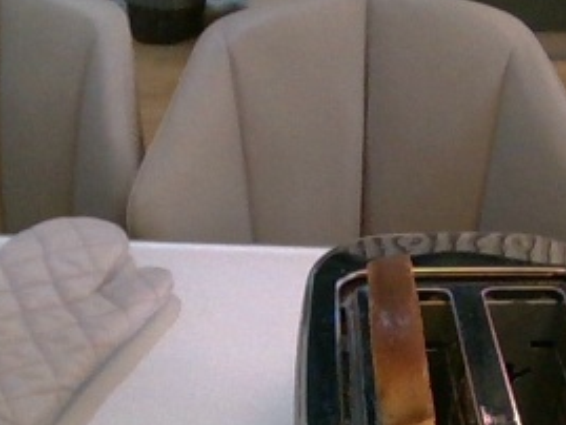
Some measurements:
Q: Estimate the true distance between the spot at x=442, y=301 and the spot at x=158, y=142.
A: 1.534 metres
B: 0.538 metres
C: 0.908 metres
A: B
Q: Would the spot at x=455, y=106 be more than 2 metres from the camera in this shot?
A: No
B: Yes
A: A
Q: How far is the spot at x=106, y=371 from me, looking through this camera?
A: 1.333 metres
B: 0.644 metres
A: B
Q: please estimate depth for the spot at x=510, y=211
A: 1.786 metres
B: 3.545 metres
C: 0.900 metres
A: C
Q: From the viewpoint of this shot, is the spot at x=238, y=181 under 0.4 metres away?
A: Yes
B: No
A: B
Q: Which is nearer in depth, the spot at x=442, y=301 or the spot at x=158, y=142?
A: the spot at x=442, y=301
B: the spot at x=158, y=142
A: A
